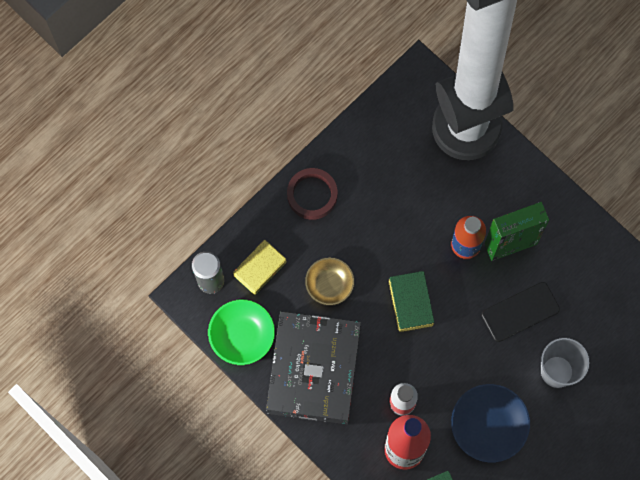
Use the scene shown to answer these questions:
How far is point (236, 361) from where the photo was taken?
2.990 meters

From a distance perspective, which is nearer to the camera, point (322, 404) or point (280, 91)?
point (322, 404)

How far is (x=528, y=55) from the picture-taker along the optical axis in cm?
413.4

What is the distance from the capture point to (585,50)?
4.137 meters

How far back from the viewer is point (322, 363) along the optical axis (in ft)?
9.714

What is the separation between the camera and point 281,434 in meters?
3.874

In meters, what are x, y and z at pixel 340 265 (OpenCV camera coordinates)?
(0.040, 0.050, 3.046)

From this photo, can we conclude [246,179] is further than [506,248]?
Yes

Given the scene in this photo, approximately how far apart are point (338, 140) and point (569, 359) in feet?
2.081

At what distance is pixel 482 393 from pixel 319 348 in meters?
0.325

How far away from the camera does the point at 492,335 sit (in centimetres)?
302.2

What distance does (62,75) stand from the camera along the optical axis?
412.7cm

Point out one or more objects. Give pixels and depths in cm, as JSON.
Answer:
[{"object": "can", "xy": [208, 272], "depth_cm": 292.6}, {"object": "bottle", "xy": [468, 237], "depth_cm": 295.7}]

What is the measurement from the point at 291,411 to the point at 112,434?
41.72 inches

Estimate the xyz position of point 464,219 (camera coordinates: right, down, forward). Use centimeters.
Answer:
(27.6, -3.9, 297.2)

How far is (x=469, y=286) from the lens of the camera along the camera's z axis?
3.054 m

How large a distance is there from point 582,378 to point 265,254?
2.149ft
